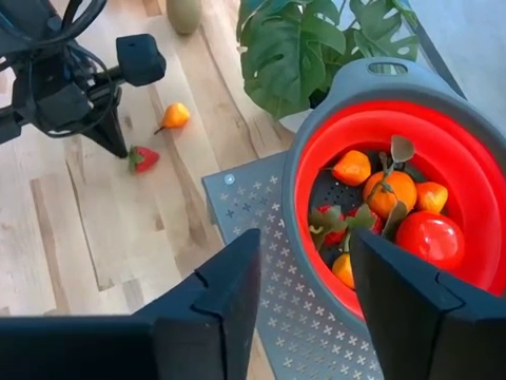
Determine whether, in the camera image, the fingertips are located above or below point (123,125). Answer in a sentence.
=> The fingertips appear below point (123,125) in the camera image.
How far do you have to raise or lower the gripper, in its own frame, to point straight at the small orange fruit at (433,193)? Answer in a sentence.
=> Shift 5.5 cm down.
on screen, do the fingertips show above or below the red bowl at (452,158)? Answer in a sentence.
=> In the photo, the fingertips are below the red bowl at (452,158).
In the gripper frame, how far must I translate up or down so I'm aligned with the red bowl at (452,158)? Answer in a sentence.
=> Go 2.6 cm down.
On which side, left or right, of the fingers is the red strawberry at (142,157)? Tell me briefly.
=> Easy: left.
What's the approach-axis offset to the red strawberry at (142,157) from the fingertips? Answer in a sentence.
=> That'd be 31.7 cm.
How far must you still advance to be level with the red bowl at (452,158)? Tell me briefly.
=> About 19.5 cm, forward only.
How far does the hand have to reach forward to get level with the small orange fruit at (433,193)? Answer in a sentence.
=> I'd say 18.7 cm.
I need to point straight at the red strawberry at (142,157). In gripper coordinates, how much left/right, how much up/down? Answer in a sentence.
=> Shift 18.3 cm left and 5.9 cm down.
